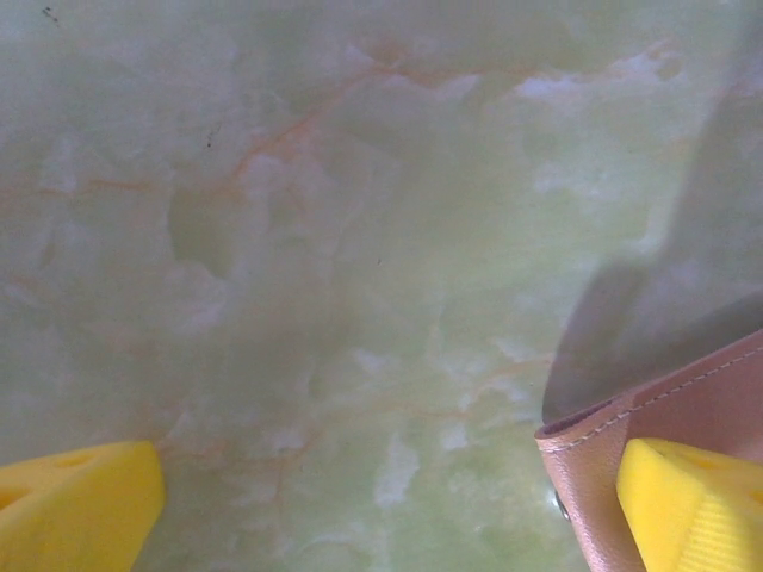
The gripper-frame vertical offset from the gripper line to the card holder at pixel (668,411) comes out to 0.2 inches up.
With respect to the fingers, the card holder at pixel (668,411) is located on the right.
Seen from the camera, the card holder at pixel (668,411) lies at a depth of 3.7 inches.
